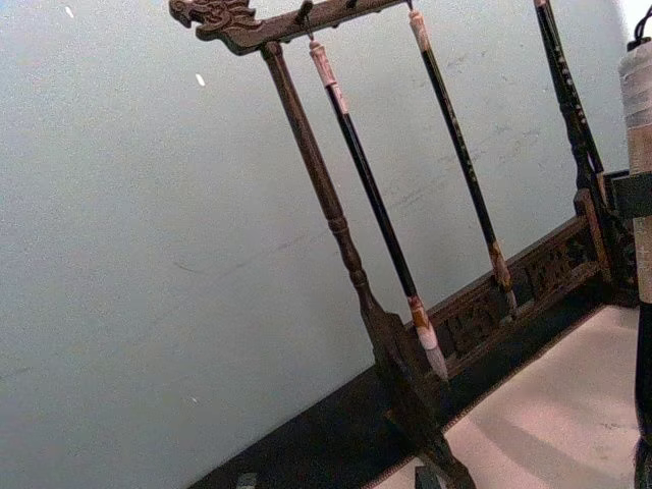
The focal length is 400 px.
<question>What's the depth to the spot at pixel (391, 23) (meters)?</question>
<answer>about 0.420 m</answer>
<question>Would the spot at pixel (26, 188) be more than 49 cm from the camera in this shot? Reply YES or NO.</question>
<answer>NO</answer>
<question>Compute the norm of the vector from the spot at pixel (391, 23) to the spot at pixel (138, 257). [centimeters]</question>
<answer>about 34.8 cm</answer>
